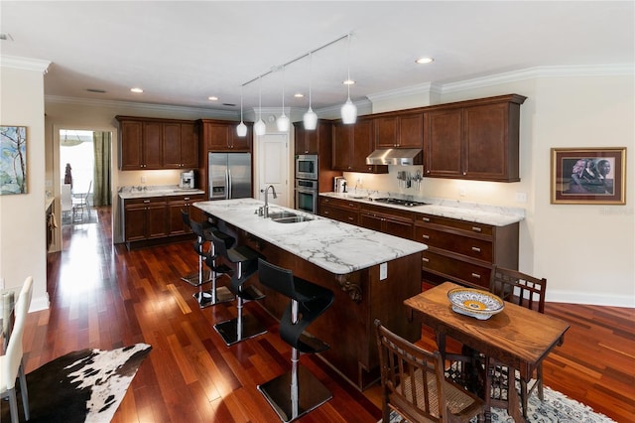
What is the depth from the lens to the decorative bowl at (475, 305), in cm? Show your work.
Edges: (447, 293), (502, 310)
True span parallel to the image plane ~ 34.4 cm
Span in the image = sqrt((502 - 447)**2 + (310 - 293)**2) = 58 px
Focal length ~ 350 px
Distance from the camera = focal length * true span / span in the image = 350 * 34.4 / 58 = 207.6 cm
